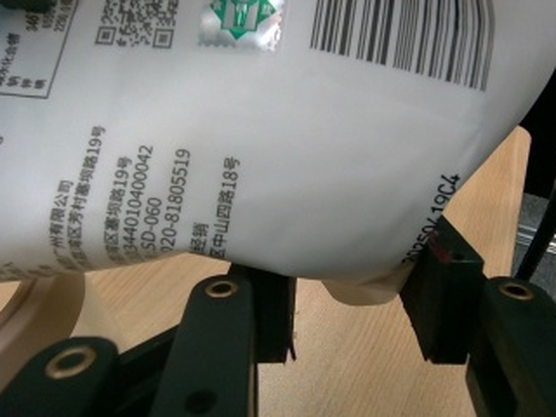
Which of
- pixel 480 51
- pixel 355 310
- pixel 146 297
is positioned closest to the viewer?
pixel 480 51

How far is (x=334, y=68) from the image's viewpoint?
0.209 feet

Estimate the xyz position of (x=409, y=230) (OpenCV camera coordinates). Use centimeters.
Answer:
(2.5, 0.4, 7.1)

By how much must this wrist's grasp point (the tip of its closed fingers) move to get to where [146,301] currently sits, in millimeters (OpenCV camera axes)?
(-90, 43, 98)

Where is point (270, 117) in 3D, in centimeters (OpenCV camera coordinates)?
(-0.1, -1.6, 6.5)

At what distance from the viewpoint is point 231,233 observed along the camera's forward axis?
6.9cm

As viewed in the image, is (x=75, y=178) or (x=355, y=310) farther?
(x=355, y=310)

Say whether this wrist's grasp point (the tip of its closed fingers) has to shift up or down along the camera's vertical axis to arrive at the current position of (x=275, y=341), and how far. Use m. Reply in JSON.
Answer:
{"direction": "down", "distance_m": 0.021}

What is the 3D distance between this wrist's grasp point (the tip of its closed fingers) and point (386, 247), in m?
0.040

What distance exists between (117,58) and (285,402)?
0.146 metres

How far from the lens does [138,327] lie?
19.8 centimetres

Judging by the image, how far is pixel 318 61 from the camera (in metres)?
0.064

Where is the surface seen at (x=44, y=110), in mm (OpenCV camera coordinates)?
(-41, -17, 70)

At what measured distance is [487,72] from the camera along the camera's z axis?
62 mm

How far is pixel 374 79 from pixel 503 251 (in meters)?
0.194

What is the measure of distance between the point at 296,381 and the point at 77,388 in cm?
13.0

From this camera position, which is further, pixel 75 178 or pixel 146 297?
pixel 146 297

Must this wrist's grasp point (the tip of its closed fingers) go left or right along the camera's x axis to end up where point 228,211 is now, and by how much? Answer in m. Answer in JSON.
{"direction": "left", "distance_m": 0.028}

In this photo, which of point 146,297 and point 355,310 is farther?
point 146,297

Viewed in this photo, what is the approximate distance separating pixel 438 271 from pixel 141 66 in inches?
2.62

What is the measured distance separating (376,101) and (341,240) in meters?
0.026

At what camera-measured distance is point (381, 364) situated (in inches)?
6.61

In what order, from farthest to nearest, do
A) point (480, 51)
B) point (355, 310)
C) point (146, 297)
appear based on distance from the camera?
point (146, 297), point (355, 310), point (480, 51)

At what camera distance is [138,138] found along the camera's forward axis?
0.067 metres

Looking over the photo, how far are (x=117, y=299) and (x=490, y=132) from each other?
20.5 centimetres

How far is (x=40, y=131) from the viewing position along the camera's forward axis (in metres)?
0.069

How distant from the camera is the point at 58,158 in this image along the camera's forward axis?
6.8 centimetres
